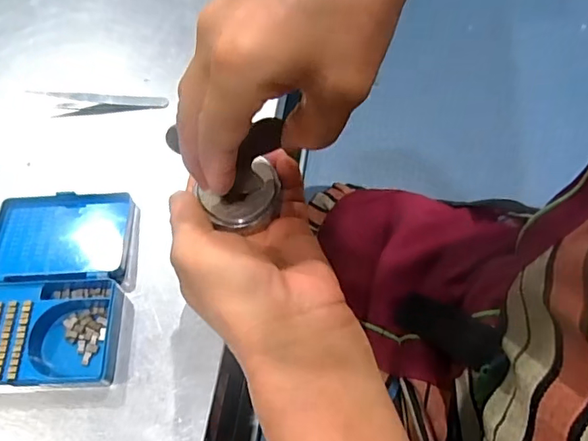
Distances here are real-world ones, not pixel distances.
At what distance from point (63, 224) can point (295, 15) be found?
276 millimetres

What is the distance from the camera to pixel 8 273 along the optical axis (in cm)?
34.6

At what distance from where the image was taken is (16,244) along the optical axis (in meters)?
0.360

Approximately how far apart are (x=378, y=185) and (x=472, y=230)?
0.858 m

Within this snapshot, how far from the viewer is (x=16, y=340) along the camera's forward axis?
0.317m

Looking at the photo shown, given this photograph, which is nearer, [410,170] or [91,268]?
[91,268]

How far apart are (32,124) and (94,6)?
0.156 meters

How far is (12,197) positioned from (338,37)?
0.328m

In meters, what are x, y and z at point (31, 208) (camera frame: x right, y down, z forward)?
(-0.206, -0.010, 0.380)

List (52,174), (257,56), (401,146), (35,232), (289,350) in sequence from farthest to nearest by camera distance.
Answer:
(401,146) → (52,174) → (35,232) → (289,350) → (257,56)

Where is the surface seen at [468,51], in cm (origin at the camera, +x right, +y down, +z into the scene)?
(44.2, -42.9, 129.2)

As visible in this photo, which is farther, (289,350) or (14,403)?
(14,403)

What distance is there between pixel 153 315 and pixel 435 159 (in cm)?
112.8

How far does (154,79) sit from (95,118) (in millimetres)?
64

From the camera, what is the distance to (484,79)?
1.351 m

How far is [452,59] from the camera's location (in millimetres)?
1301

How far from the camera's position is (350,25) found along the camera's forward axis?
7.28 inches

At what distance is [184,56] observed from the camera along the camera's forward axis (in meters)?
0.459

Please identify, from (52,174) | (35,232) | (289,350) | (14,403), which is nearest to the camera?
(289,350)

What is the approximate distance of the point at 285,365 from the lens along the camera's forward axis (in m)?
0.208

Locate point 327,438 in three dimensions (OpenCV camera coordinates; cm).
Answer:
(1.4, 9.2, 21.1)

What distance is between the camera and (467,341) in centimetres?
36.0
